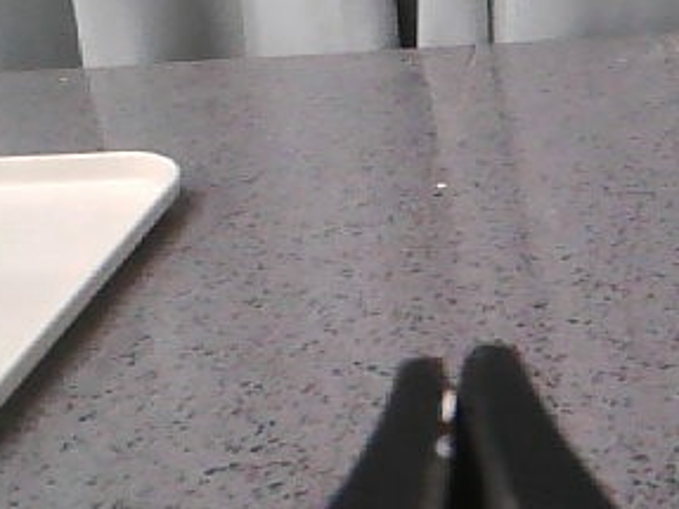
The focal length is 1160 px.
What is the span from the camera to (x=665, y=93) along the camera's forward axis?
0.528 meters

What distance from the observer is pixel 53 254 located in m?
0.440

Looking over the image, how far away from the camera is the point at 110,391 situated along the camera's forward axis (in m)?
0.350

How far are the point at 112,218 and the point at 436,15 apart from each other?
254mm

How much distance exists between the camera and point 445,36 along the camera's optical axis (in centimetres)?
64.3

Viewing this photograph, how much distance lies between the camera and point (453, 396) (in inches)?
4.23

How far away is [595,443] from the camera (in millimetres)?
294

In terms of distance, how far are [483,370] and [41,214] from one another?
1.277 ft

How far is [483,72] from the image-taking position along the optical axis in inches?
23.31

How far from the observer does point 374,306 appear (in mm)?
376

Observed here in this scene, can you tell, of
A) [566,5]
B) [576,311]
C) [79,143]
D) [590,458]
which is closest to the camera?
[590,458]

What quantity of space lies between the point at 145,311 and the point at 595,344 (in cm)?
14.9

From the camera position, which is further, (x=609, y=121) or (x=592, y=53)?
(x=592, y=53)

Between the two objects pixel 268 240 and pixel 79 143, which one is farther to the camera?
pixel 79 143

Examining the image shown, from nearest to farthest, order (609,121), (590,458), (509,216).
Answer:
(590,458), (509,216), (609,121)

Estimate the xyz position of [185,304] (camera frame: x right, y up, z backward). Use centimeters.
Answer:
(-5.0, -1.6, -39.5)

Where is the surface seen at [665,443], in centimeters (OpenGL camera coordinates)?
(8.1, -4.7, -29.0)

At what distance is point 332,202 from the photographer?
460mm

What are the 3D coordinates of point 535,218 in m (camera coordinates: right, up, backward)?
(0.071, 0.012, -0.419)

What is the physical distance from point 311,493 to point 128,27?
447 millimetres

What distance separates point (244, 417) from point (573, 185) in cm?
17.9

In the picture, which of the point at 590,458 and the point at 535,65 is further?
the point at 535,65

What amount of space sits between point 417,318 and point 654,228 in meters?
0.097
